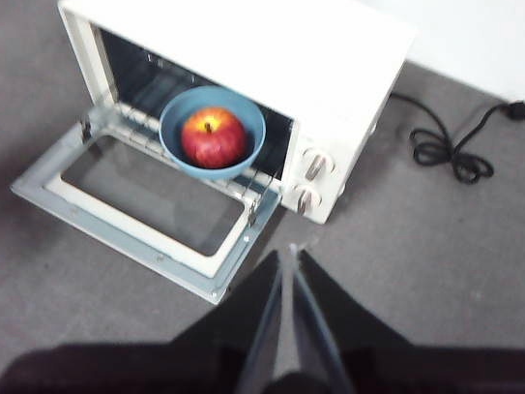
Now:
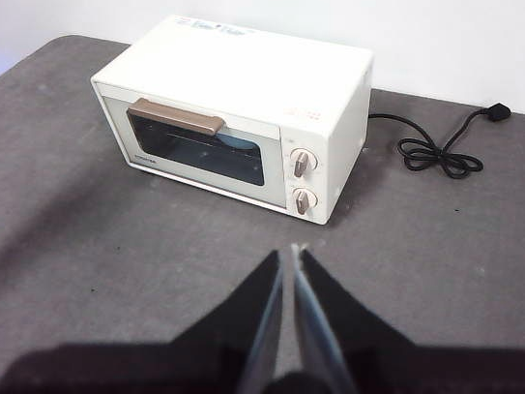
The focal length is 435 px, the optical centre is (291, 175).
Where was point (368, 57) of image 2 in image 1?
[411, 39]
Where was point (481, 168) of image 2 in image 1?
[491, 174]
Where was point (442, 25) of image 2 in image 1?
[489, 2]
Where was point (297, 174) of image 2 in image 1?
[309, 177]
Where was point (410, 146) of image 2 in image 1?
[423, 138]
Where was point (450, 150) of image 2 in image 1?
[463, 149]
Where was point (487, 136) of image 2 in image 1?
[502, 135]
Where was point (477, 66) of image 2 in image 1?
[512, 55]
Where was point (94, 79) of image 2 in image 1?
[61, 6]
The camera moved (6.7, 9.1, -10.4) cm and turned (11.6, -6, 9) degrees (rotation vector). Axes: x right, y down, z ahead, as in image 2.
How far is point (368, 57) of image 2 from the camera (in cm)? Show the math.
In image 1: (411, 39)
Lens distortion: small
With the camera's turn undone = (411, 39) rotated by (-11.6, 6, -9) degrees = (439, 108)
Parallax in x = 439 - 368 = 71 px
Pixels from centre = 439 - 291 = 148 px
Depth = (focal length * move right - pixels from centre * move ahead) / parallax = (435 * 6.7 - 148 * (-10.4)) / 71 = (2914.5 - (-1539.2)) / 71 = 4453.7 / 71 = 62.7 cm
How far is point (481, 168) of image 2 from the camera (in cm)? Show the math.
In image 1: (491, 174)
Lens distortion: small
With the camera's turn undone = (491, 174) rotated by (-11.6, 6, -9) degrees = (557, 228)
Parallax in x = 557 - 481 = 76 px
Pixels from centre = 557 - 291 = 266 px
Depth = (focal length * move right - pixels from centre * move ahead) / parallax = (435 * 6.7 - 266 * (-10.4)) / 76 = (2914.5 - (-2766.4)) / 76 = 5680.9 / 76 = 74.7 cm
